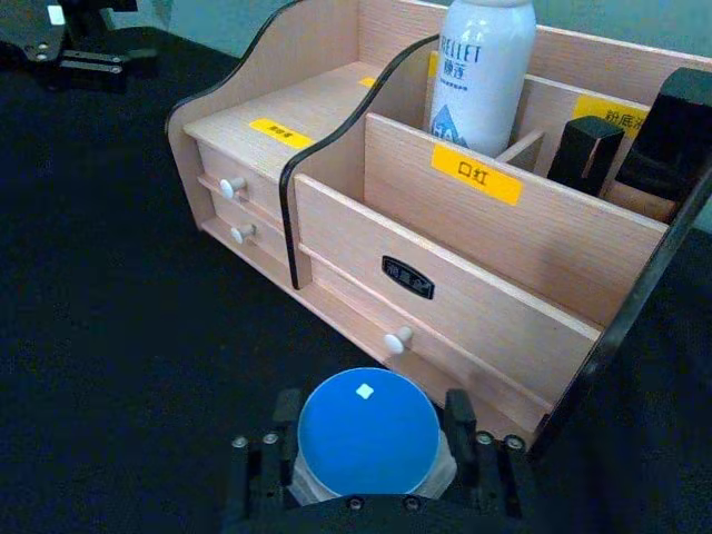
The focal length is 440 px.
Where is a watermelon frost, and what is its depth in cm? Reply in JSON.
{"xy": [369, 432], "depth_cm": 14.6}
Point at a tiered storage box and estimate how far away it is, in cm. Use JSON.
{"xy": [335, 223], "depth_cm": 22.4}
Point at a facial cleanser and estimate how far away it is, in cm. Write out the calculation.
Position in the image: (481, 67)
Endpoints: (439, 60), (523, 81)
Apparent size = √((523 - 439)² + (81 - 60)²) = 87 px
True size ≈ 4.3 cm
Depth = focal length × true size / apparent size = 440 × 4.3 / 87 = 21.7 cm
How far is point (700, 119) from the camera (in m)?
0.16
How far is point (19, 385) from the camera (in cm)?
24.7
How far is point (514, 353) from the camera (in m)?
0.18
